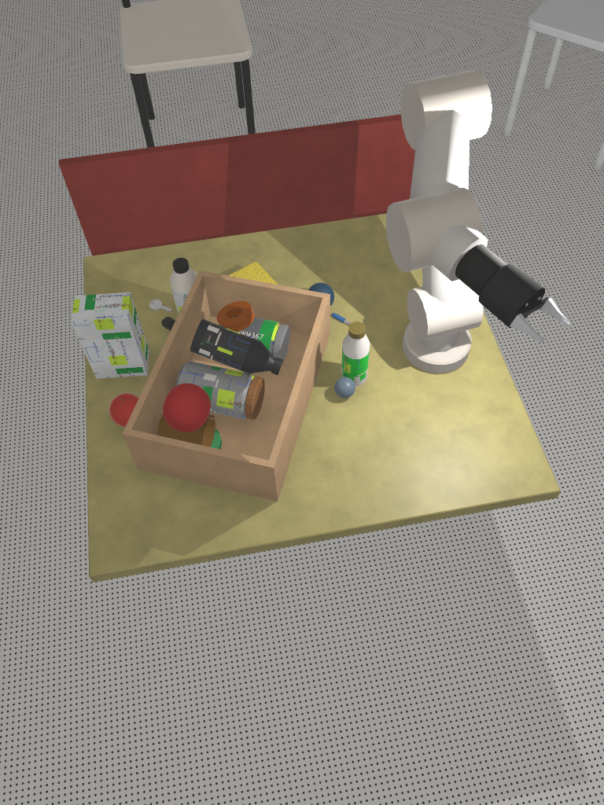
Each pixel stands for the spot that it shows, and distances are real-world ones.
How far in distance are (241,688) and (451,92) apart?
1.374m

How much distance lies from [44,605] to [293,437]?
3.238 ft

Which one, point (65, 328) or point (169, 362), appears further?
point (65, 328)

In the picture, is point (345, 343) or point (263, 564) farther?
point (263, 564)

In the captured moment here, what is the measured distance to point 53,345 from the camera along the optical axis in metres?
2.322

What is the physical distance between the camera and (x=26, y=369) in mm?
2271

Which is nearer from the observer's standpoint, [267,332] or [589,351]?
[267,332]

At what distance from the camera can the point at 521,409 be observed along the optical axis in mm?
1329

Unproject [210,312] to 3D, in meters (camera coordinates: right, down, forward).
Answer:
(-0.187, -0.184, 1.459)

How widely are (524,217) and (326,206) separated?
45.37 inches

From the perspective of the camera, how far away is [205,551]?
3.892 ft

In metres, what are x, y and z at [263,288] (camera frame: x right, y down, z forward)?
(-0.074, -0.215, 1.356)

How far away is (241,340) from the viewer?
1.261 m

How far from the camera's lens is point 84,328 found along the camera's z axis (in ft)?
4.149

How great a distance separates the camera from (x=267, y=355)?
1.270 meters

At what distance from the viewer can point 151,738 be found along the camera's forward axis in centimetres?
166.3

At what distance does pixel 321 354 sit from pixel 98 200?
66.3 centimetres

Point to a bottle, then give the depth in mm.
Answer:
(355, 354), 1283 mm
